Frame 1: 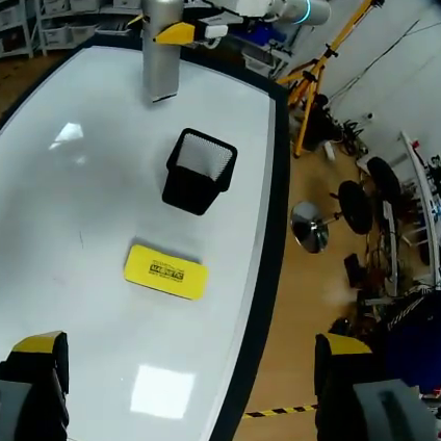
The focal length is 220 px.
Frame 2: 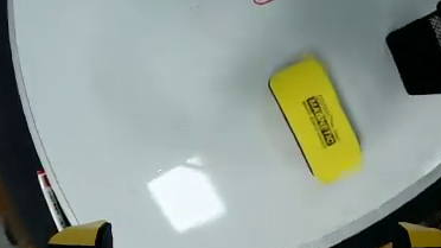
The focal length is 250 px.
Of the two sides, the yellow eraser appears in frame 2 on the right.
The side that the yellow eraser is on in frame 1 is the left.
